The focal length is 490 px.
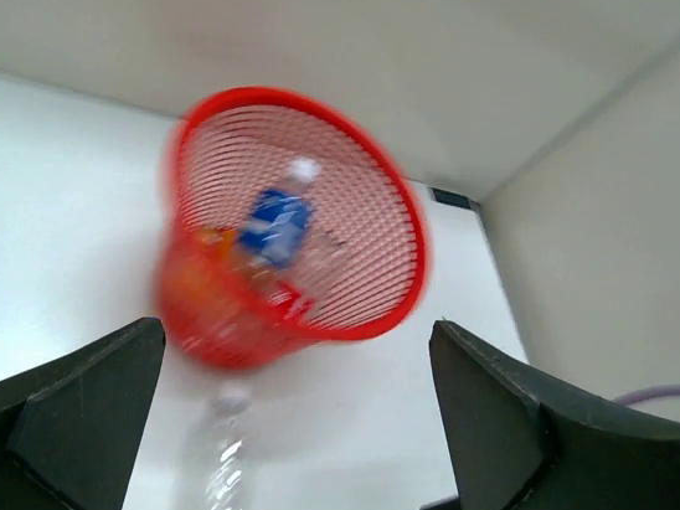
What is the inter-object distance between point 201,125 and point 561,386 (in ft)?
1.262

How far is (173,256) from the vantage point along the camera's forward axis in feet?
1.450

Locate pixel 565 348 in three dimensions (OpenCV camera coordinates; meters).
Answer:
(0.369, 0.153, 0.812)

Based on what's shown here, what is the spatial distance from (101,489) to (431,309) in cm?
68.9

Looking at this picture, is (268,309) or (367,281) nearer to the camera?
(268,309)

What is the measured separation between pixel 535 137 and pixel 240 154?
0.560 metres

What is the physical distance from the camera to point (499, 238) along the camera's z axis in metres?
0.954

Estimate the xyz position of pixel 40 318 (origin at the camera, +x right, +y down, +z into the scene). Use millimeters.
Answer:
(-290, 61, 451)

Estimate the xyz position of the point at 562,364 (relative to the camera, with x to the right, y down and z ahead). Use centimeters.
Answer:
(36.5, 18.0, 81.0)

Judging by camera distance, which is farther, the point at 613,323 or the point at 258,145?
the point at 613,323

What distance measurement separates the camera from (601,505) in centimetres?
6.2

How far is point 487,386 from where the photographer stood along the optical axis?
102 millimetres

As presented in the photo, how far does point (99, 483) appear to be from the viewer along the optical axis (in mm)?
103

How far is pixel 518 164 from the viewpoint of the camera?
2.989 feet

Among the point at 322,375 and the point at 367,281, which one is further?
the point at 322,375

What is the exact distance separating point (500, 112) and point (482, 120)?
3.0 cm

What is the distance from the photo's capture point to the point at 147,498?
1.407ft

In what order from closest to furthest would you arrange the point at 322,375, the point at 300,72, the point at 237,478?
the point at 237,478, the point at 322,375, the point at 300,72

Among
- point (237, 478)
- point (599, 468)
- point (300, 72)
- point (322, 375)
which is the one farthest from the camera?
point (300, 72)

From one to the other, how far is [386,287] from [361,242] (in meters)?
0.081

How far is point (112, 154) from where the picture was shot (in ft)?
1.907

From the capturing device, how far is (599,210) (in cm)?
79.2

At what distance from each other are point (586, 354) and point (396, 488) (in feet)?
1.302
